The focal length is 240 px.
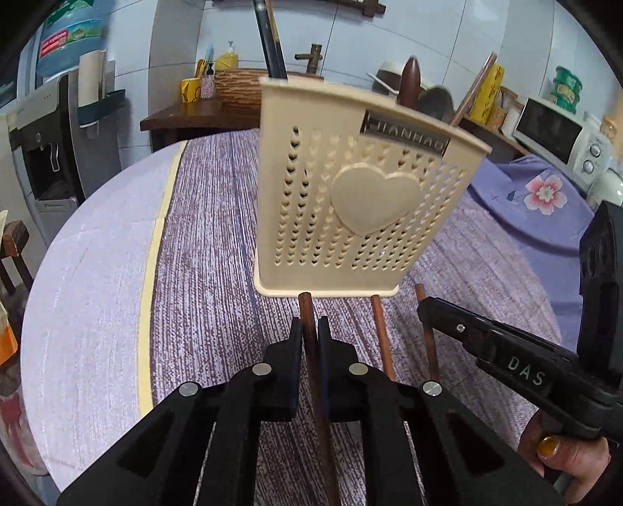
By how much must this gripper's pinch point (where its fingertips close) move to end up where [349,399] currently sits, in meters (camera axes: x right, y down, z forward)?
(0.012, 0.010, -0.063)

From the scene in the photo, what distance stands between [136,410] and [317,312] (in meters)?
0.160

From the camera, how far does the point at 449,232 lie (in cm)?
32.4

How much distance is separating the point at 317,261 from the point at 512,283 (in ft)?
1.069

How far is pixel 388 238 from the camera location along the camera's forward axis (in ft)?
0.539

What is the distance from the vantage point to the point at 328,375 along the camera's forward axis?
0.254ft

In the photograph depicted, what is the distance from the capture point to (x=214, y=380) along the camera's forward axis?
0.446ft

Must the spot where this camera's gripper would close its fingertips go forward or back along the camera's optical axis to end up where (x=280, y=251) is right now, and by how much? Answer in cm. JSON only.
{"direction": "forward", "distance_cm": 2.8}

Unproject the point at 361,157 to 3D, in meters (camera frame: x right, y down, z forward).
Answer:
(0.026, -0.053, 0.111)

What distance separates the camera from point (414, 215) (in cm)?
14.5

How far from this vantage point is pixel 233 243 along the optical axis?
22.4cm

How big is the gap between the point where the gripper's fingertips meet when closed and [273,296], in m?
0.068

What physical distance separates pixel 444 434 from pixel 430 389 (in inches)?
0.82

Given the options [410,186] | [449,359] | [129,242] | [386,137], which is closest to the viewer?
[386,137]

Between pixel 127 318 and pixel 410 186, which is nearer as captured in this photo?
pixel 410 186

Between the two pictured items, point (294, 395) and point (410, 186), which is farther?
point (410, 186)

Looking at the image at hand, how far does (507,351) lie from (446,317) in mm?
57

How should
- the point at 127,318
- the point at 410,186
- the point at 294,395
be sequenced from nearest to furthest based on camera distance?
the point at 294,395 → the point at 410,186 → the point at 127,318

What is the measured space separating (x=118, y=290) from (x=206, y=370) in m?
0.111

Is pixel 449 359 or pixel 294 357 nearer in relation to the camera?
pixel 294 357

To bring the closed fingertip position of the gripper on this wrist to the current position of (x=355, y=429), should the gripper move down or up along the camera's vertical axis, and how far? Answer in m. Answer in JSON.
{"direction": "down", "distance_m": 0.077}

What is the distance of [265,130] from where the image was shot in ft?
0.319

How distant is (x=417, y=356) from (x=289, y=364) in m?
0.140

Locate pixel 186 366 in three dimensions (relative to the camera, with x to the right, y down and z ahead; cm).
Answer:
(-8.6, 7.2, 13.7)

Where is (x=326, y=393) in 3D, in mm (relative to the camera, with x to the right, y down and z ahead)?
(5, 43, 70)

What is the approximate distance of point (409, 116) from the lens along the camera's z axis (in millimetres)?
93

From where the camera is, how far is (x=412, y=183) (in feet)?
0.404
